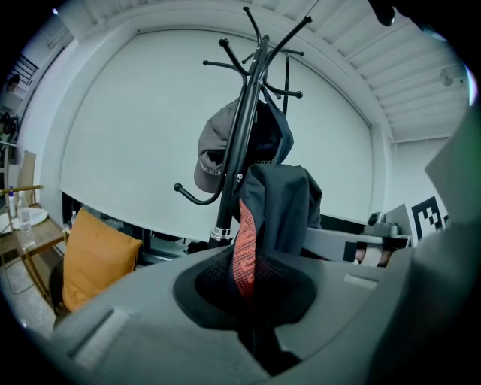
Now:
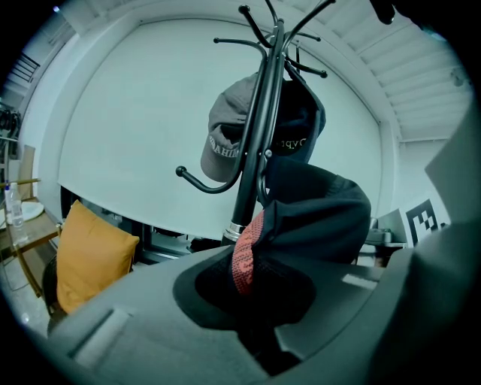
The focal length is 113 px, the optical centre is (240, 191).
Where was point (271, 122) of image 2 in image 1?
[243, 150]
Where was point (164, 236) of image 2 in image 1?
[162, 240]
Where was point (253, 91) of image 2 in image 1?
[233, 120]
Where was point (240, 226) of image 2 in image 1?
[222, 229]
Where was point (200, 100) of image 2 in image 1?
[194, 115]
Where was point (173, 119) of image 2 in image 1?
[170, 133]
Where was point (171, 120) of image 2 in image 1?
[168, 134]
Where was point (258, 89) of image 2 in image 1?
[236, 118]
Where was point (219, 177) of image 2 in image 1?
[209, 189]
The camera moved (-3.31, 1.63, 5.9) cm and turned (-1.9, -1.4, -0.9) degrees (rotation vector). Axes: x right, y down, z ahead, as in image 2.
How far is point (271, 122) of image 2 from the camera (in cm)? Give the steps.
Match in image 1: (243, 150)
Lens distortion: too large to triangulate
Depth by eye ≈ 14.9 cm
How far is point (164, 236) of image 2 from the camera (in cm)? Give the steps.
Match in image 1: (162, 240)
Lens distortion: too large to triangulate
Depth by eye ≈ 94.3 cm
